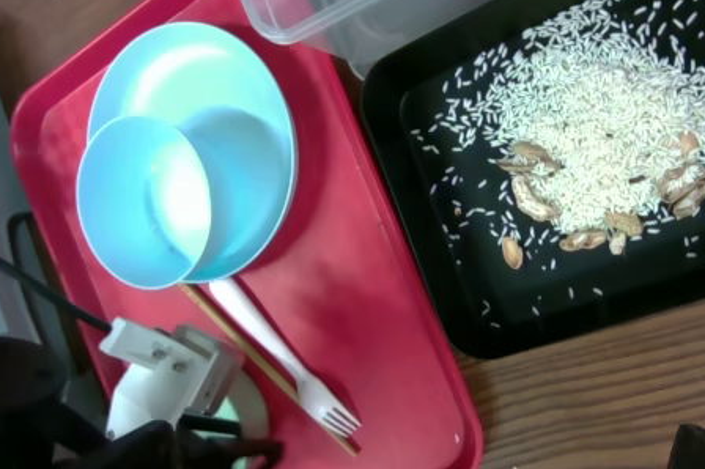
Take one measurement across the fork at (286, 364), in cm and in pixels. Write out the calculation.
Physical size ≈ 15.3 cm
Opposite edges: (213, 282), (349, 435)
Size in the image = √((349 − 213)² + (435 − 282)²) = 205 px
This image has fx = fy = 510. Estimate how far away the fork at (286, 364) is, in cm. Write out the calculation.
Depth = focal length × physical size / size in the image = 510 × 15.3 / 205 = 38.1 cm
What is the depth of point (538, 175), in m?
0.306
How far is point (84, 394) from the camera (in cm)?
43.4
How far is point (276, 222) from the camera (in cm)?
35.3
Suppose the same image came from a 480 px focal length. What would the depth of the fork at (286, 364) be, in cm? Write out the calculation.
Depth = focal length × physical size / size in the image = 480 × 15.3 / 205 = 35.8 cm
